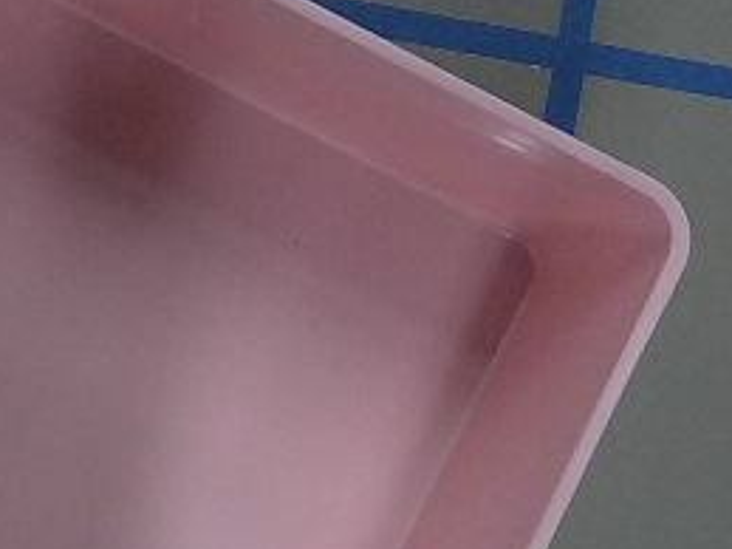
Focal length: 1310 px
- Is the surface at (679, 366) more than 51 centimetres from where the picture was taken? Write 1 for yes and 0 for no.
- 0
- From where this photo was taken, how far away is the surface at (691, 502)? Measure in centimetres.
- Around 40 centimetres.
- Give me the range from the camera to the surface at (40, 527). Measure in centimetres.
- The depth is 38 centimetres.
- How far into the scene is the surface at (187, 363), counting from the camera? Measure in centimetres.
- Estimated at 38 centimetres.
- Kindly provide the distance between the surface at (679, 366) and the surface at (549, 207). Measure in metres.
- It's about 0.09 metres.
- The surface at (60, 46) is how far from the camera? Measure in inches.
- About 15 inches.
